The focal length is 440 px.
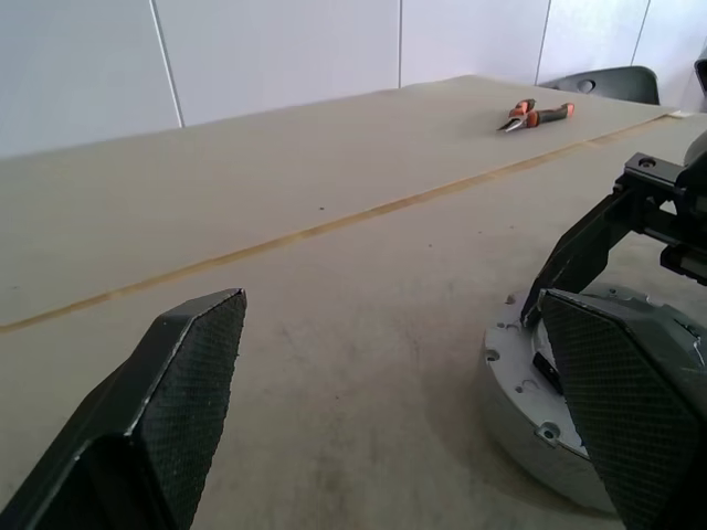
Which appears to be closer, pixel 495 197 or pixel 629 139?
pixel 495 197

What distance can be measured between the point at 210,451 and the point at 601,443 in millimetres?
71

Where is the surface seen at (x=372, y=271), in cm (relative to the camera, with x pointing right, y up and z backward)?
(1.2, -0.3, -28.2)

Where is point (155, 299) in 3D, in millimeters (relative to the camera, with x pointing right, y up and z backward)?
(-120, -20, -263)

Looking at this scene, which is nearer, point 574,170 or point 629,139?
point 574,170

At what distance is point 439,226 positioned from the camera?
0.331m

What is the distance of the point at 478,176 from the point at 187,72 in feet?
1.428

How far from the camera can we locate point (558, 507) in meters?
0.150

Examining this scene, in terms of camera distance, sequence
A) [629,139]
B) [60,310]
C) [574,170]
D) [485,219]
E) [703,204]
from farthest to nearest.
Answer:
[629,139], [574,170], [485,219], [60,310], [703,204]

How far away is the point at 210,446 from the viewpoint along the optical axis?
78 mm

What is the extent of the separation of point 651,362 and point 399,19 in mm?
796

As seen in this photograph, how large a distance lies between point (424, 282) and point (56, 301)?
0.226m

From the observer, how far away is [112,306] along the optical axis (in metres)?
0.259

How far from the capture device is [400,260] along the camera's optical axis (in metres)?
0.292

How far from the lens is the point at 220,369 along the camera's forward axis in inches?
3.37

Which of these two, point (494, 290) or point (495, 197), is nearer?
point (494, 290)

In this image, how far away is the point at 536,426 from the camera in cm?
14.9

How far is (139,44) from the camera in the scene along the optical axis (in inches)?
21.98

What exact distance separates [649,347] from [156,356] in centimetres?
7.7

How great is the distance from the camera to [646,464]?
2.60 inches

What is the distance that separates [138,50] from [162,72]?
1.47 inches

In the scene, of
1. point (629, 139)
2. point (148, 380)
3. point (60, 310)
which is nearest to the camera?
point (148, 380)

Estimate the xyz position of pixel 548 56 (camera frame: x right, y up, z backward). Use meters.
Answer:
(0.419, 0.452, -0.928)
